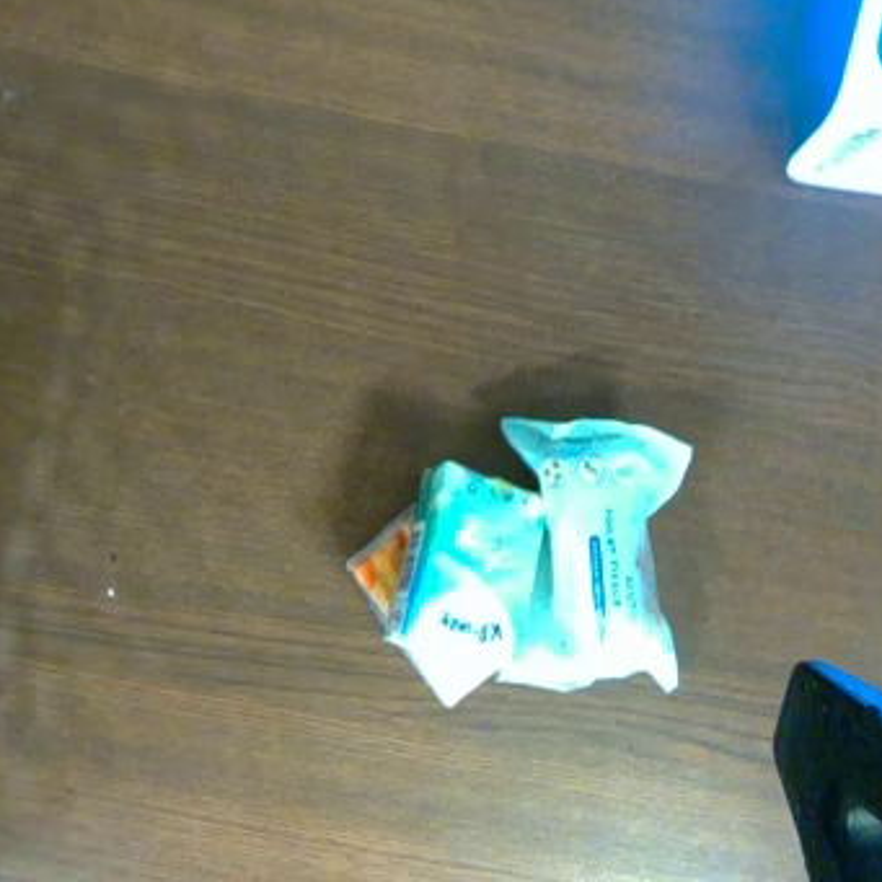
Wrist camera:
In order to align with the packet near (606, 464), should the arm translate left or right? right
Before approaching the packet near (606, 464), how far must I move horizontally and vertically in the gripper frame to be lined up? right: 10.0 cm / down: 10.0 cm
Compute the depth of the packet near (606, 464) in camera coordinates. about 35.2 cm
